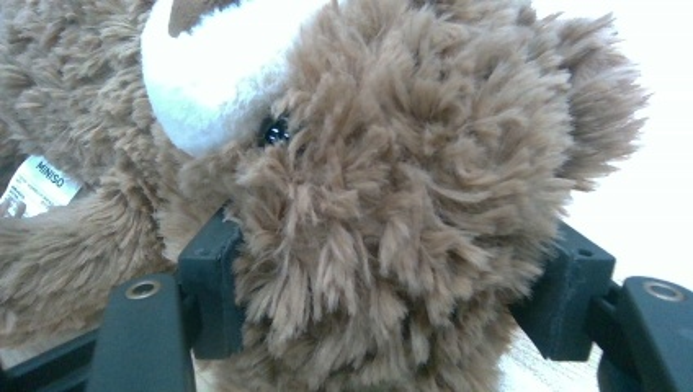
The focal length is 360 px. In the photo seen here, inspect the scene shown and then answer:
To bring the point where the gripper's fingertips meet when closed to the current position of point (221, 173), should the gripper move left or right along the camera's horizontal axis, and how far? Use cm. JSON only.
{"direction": "left", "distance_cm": 3.6}

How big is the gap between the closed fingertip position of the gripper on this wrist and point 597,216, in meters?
0.108

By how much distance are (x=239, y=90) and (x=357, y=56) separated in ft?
0.084

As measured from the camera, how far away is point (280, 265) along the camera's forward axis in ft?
0.232

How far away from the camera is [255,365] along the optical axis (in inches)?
3.01

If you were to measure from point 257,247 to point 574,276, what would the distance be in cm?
6.2

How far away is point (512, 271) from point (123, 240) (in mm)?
104

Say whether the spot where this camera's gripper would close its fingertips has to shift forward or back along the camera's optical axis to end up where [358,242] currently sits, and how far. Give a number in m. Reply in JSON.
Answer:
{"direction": "back", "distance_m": 0.044}

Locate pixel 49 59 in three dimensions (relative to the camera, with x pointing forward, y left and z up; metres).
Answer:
(0.108, 0.091, 0.042)

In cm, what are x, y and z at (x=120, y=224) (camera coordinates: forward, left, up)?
(10.2, 6.5, -0.8)

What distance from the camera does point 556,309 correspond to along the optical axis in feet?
0.232

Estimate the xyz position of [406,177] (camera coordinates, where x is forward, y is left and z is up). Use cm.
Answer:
(6.9, -1.2, 0.4)

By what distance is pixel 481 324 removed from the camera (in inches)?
2.84

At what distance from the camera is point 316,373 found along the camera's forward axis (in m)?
0.073

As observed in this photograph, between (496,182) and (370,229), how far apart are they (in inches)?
1.02

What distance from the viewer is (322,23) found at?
0.239 ft

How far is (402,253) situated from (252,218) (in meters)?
0.031

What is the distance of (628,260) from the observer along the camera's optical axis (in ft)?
0.449

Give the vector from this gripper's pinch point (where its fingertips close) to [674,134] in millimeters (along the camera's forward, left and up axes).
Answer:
(70, -161, 38)

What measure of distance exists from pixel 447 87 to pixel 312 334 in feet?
0.183

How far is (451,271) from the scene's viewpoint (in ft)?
0.224

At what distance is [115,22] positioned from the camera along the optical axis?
10.3 cm
